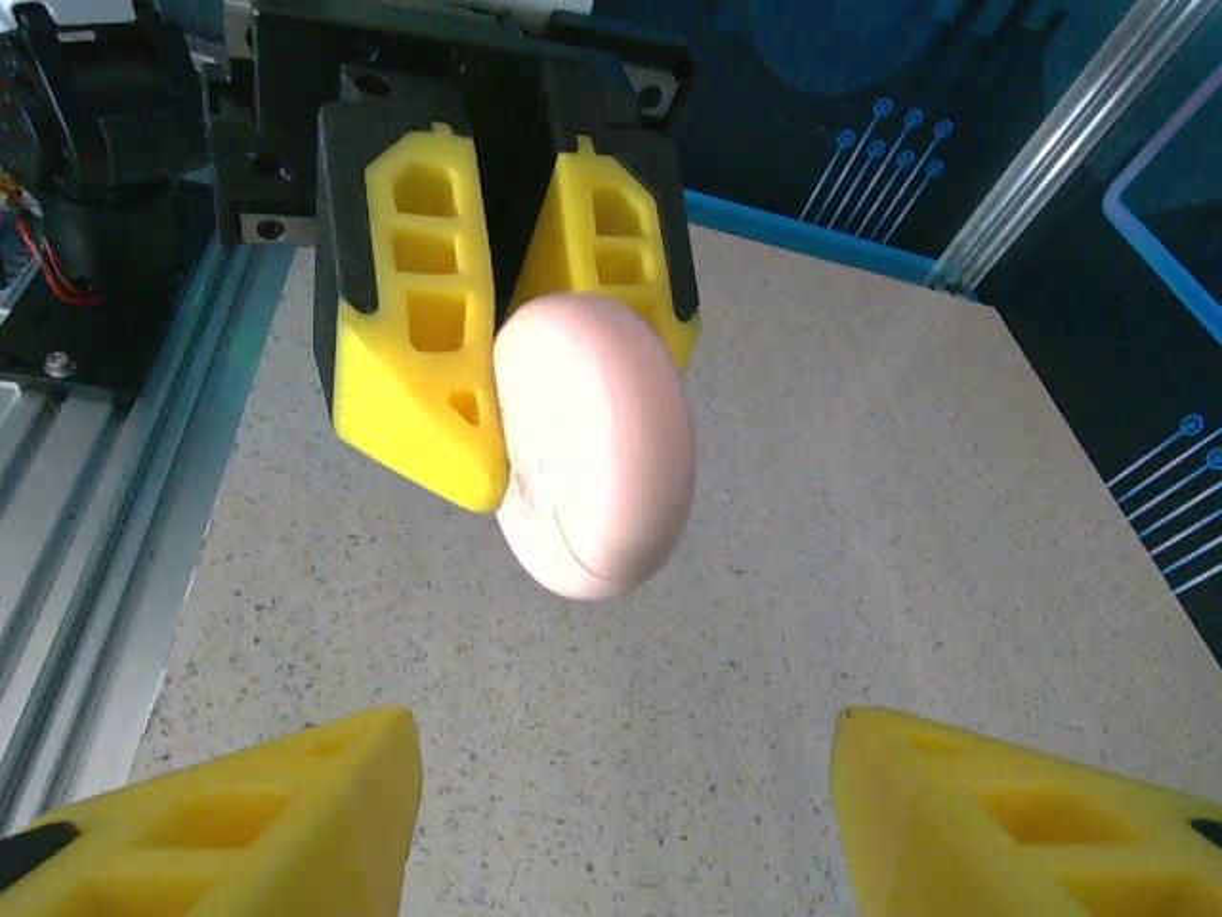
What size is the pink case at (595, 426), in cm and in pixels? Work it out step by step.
Real span: about 4.8 cm
Edges: (592, 292), (599, 599)
Span in pixels = sqrt((599 - 592)^2 + (599 - 292)^2) = 307 px
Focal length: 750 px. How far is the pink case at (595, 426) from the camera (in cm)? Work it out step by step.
Depth = focal length * real span / span in pixels = 750 * 4.8 / 307 = 11.7 cm
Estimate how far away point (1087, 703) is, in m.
0.49
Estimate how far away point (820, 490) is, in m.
0.54
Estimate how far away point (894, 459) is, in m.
0.59
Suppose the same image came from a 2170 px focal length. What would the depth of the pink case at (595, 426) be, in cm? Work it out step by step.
Depth = focal length * real span / span in pixels = 2170 * 4.8 / 307 = 33.9 cm
